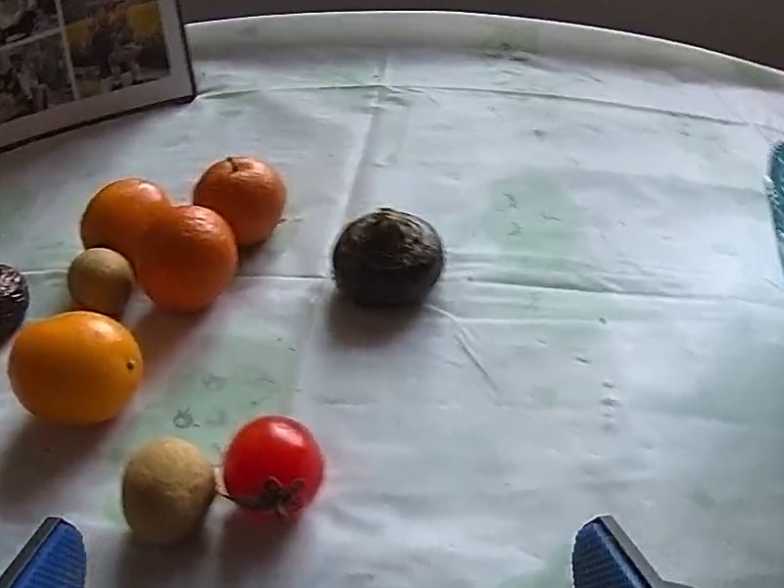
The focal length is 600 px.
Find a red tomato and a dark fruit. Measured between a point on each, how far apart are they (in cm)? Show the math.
Red tomato: at (271, 471), depth ≈ 14.6 cm
Dark fruit: at (386, 259), depth ≈ 20.2 cm
Offset in the image plane ≈ 7.0 cm
Depth offset = 20.2 - 14.6 = 5.6 cm
Distance = √(offset in the image plane² + depth offset²) = √(7.0² + 5.6²) = 9.0 cm
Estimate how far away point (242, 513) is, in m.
0.16
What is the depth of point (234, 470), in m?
0.15
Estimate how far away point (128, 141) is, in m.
0.34
